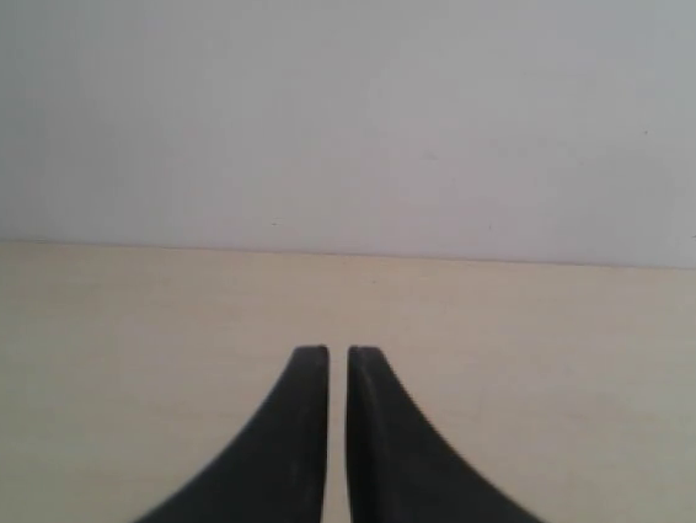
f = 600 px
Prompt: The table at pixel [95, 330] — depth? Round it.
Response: 54 centimetres

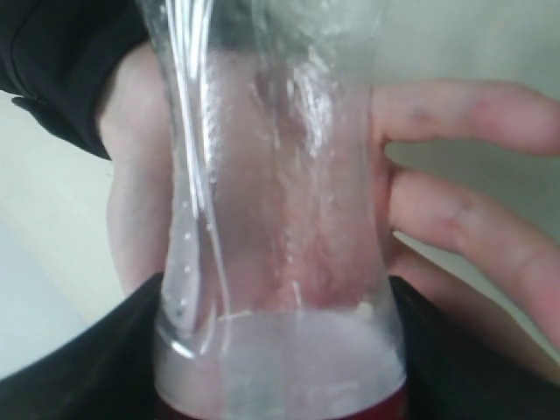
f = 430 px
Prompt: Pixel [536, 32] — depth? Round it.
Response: 14 centimetres

